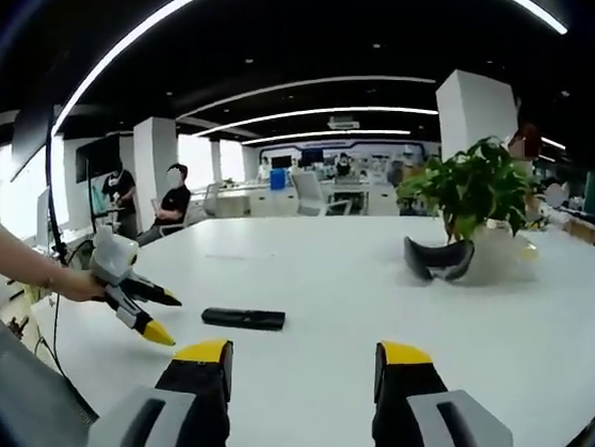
**Question:** How much distance separates the camera from pixel (340,81)?
**Answer:** about 10.2 feet

**Question:** I'd like to know the distance between pixel (430,144) and pixel (469,123).
**Answer:** about 10.1 feet

**Question:** How distant is pixel (285,98) from pixel (244,328)?
**Answer:** about 14.3 feet

